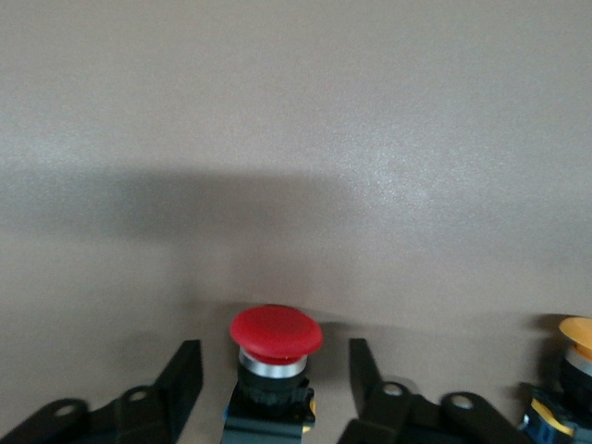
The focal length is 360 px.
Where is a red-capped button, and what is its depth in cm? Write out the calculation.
Pixel: (278, 335)
Edge pixels: (231, 335), (321, 335)
Span in pixels = 321 - 231 = 90 px
True span ≈ 3.7 cm
Depth = focal length * true span / span in pixels = 360 * 3.7 / 90 = 14.8 cm
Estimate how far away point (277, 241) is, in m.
0.16
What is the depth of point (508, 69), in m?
0.15
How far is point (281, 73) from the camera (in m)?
0.15
